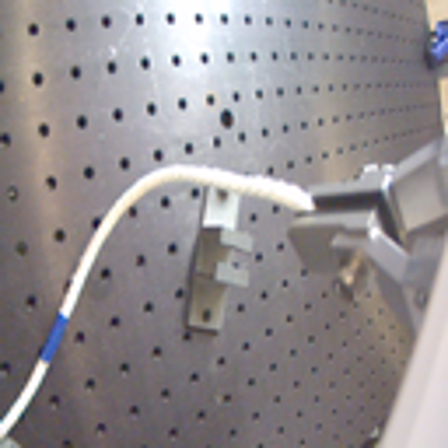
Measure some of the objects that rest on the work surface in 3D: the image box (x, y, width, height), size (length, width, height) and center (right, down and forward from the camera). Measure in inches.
1. metal bracket: [189, 189, 63, 143], [3.0, 1.2, 1.1], [-0.1, 0.8, 10.2] in

